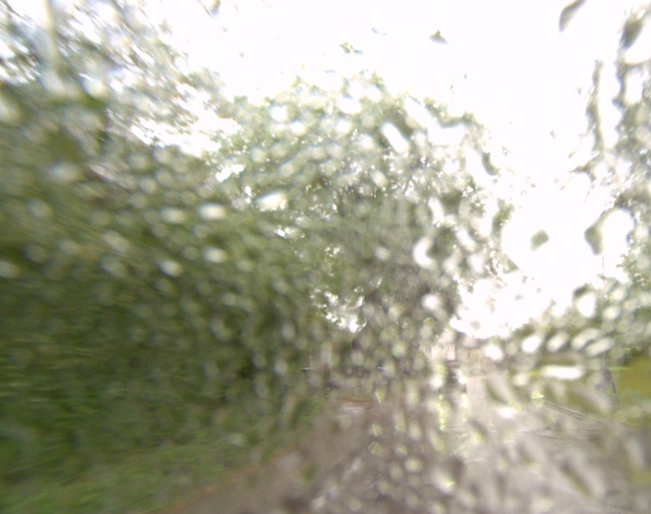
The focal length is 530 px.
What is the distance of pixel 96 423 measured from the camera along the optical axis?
6084 mm

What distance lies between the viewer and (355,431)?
13317 mm

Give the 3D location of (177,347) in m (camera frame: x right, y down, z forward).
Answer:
(-1.87, 1.26, 7.60)

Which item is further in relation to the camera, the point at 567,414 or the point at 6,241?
the point at 567,414

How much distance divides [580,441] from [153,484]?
8346 mm

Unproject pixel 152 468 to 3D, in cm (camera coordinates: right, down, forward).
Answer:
(-191, 242, 626)

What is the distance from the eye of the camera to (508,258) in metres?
23.3

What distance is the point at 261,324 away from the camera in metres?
10.0

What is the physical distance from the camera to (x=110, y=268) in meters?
5.76

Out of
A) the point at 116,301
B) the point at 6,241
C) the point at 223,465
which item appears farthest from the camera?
the point at 223,465

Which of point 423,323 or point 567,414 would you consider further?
point 423,323

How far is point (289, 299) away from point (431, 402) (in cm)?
1455

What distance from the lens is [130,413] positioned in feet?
21.6

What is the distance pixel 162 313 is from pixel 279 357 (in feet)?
16.7

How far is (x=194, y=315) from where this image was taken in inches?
316

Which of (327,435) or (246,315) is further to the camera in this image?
(327,435)

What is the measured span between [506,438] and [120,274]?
8.42 m

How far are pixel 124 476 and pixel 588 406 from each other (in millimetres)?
16828

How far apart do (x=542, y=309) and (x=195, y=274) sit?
35.1 m

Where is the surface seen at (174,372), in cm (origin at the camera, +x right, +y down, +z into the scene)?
(-193, 158, 757)

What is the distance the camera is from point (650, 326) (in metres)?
20.7

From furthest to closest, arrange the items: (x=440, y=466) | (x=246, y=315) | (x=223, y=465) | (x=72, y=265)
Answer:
(x=246, y=315), (x=440, y=466), (x=223, y=465), (x=72, y=265)

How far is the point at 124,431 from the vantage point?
6352 mm
